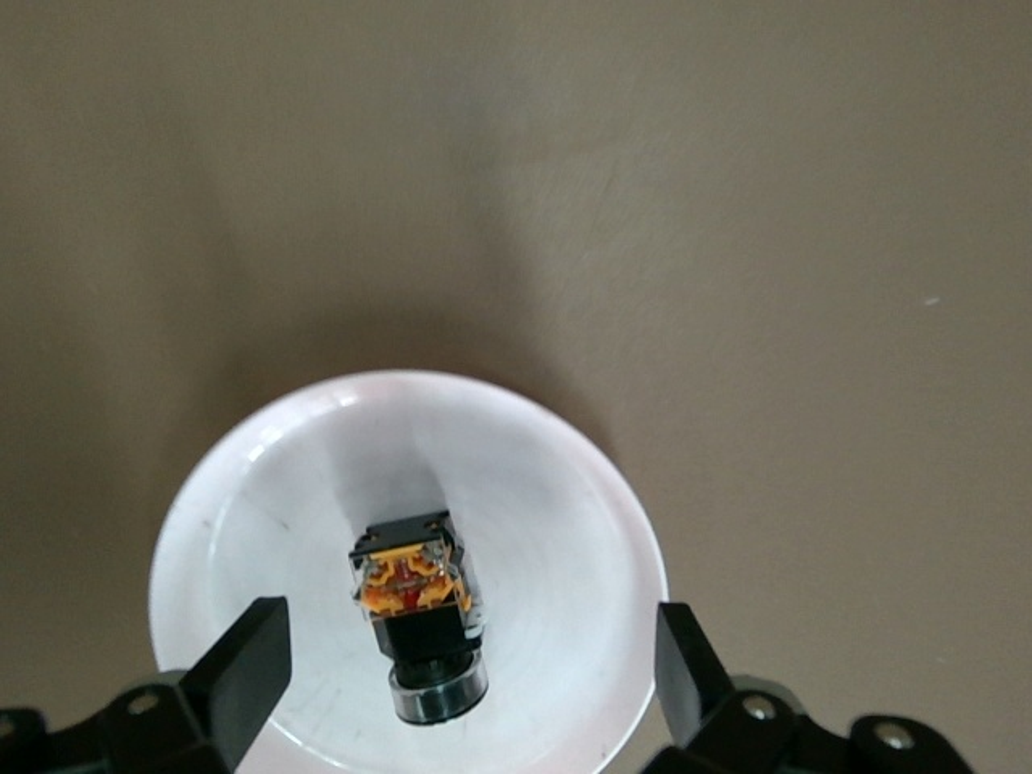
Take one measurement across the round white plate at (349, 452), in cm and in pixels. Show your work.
Actual size ≈ 18.1 cm
Opposite edges: (152, 572), (663, 572)
Size in the image = 663 − 152 = 511 px
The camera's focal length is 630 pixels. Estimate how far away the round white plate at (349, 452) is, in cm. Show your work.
Distance = focal length × actual size ÷ size in the image = 630 × 18.1 ÷ 511 = 22.3 cm
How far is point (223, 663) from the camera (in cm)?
11.9
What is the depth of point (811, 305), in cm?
22.2
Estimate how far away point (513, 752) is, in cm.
24.5
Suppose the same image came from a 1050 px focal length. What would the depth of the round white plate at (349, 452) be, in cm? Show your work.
Distance = focal length × actual size ÷ size in the image = 1050 × 18.1 ÷ 511 = 37.2 cm
